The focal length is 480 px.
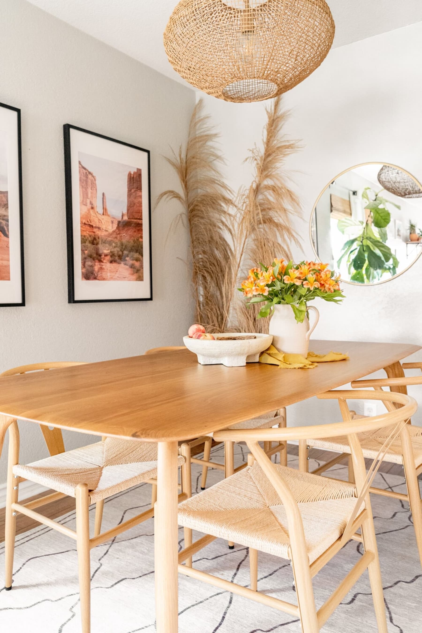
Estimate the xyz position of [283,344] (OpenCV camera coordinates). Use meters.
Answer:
(0.29, 0.11, 1.96)

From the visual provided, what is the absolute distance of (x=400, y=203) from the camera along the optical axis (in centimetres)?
290

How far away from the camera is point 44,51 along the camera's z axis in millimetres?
2629

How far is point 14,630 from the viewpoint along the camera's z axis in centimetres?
147

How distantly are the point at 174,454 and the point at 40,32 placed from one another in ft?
8.35

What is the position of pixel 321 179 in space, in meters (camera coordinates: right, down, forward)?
(0.73, -0.91, 3.21)

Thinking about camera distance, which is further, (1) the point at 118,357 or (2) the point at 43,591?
(1) the point at 118,357

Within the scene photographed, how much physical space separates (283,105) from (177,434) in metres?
2.99

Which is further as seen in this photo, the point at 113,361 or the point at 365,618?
the point at 113,361

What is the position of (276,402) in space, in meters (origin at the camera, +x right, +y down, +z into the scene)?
(0.16, 0.21, 1.19)

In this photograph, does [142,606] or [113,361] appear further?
[113,361]

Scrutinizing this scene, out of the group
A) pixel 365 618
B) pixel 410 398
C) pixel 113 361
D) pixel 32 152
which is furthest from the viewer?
pixel 32 152

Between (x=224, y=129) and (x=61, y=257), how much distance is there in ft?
5.54

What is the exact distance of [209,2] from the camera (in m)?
1.64

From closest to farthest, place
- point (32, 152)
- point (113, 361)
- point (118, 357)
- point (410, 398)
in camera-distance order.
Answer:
point (410, 398) → point (113, 361) → point (32, 152) → point (118, 357)

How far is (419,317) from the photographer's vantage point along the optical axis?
291 centimetres

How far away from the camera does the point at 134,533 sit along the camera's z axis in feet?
6.87

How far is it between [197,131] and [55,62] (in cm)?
131

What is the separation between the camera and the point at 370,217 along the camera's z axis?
3002 mm

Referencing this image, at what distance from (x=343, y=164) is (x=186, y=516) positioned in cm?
258

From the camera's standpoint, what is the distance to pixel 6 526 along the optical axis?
167cm

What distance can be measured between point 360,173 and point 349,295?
2.54 ft

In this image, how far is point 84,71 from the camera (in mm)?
2859
